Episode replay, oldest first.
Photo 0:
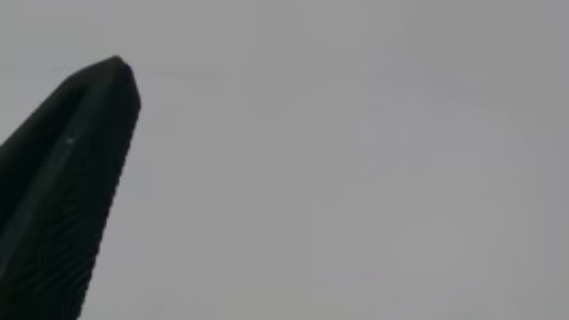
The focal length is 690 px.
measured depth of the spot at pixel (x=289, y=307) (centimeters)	25.6
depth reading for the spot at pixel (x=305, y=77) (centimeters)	33.8
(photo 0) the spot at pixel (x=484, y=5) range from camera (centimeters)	38.1
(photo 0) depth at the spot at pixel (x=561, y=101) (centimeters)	33.0
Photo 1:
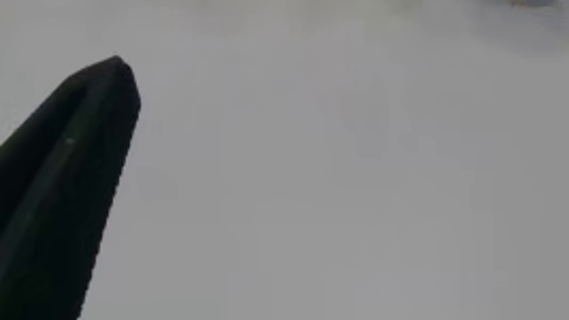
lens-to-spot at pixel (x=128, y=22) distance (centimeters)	48.6
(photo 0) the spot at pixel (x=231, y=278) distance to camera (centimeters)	26.4
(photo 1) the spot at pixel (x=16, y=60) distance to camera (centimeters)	45.0
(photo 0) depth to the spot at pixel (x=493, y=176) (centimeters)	29.7
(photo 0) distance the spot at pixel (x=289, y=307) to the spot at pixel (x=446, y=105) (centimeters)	13.1
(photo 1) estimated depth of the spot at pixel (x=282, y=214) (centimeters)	35.9
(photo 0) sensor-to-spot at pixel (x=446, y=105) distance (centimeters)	32.6
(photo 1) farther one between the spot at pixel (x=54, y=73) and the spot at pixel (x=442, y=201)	spot at pixel (x=54, y=73)
